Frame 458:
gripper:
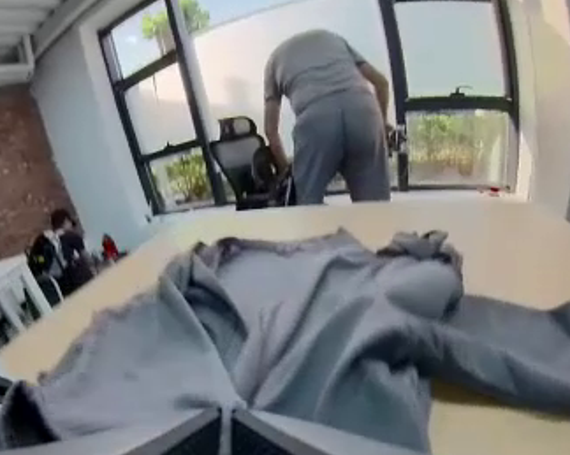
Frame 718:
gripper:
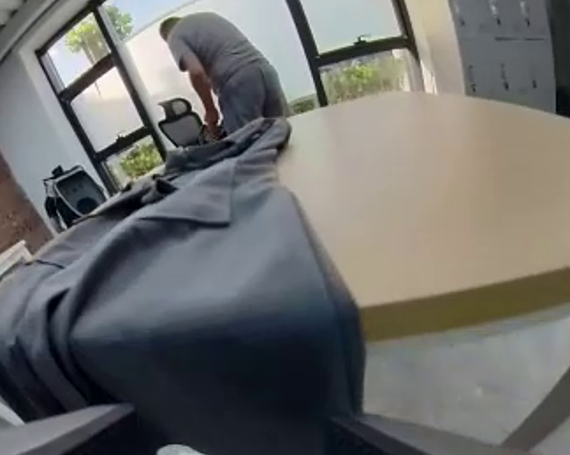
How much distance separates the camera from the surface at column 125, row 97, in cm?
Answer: 238.6 cm
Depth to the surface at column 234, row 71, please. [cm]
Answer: 136.2 cm
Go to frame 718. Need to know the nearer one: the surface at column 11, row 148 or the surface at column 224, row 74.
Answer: the surface at column 224, row 74
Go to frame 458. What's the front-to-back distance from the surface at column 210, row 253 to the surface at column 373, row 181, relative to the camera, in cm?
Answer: 83.5 cm
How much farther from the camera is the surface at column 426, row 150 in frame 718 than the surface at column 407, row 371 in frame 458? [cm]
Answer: 7.6 cm
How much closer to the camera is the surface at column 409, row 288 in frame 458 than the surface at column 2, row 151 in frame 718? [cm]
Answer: 197.9 cm
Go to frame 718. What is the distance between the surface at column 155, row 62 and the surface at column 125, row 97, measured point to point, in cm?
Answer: 48.0 cm
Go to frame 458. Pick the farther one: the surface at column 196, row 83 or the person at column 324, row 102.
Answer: the surface at column 196, row 83
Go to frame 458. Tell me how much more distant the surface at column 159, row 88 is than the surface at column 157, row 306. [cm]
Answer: 206.1 cm
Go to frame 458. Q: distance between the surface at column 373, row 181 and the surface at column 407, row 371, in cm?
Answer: 117.5 cm
